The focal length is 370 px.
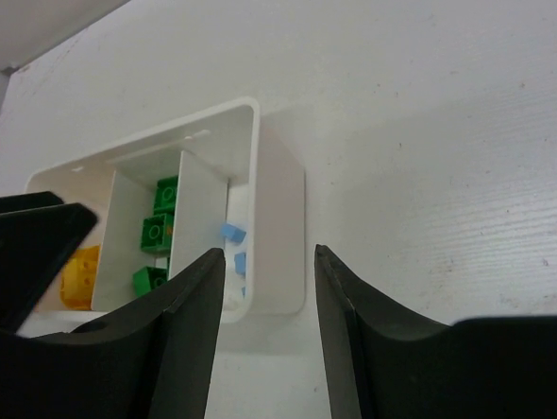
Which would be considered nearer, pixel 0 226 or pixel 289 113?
pixel 0 226

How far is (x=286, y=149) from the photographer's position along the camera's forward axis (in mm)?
280

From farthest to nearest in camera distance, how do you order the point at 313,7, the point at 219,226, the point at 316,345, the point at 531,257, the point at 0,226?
the point at 313,7 > the point at 219,226 > the point at 316,345 > the point at 531,257 > the point at 0,226

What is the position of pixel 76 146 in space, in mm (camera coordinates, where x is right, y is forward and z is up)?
(-283, 522, 89)

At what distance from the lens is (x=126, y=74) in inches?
20.12

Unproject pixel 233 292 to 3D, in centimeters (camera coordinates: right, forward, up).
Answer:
(-3.8, 31.5, -7.0)

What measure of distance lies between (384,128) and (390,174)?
40 mm

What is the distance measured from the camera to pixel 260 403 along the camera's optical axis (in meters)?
0.279

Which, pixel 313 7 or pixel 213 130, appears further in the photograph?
pixel 313 7

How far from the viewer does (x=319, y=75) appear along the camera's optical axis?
0.337m

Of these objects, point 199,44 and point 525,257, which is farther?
point 199,44

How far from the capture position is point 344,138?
1.003 ft

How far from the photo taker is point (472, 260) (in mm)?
233

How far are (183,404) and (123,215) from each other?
29.7 cm

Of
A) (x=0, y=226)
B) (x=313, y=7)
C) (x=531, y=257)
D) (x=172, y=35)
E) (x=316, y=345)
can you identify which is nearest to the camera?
(x=0, y=226)

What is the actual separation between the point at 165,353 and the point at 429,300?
0.681 ft

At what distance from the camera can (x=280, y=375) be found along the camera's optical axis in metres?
0.277

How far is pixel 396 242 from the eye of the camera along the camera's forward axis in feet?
0.854

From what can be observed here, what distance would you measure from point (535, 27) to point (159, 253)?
0.354 meters

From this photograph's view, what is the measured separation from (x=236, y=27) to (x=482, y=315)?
37.3 centimetres

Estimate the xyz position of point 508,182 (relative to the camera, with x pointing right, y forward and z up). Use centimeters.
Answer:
(14.7, 23.5, 1.8)

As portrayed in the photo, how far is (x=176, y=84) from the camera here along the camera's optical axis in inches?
17.53

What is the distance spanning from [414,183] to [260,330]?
0.163 m
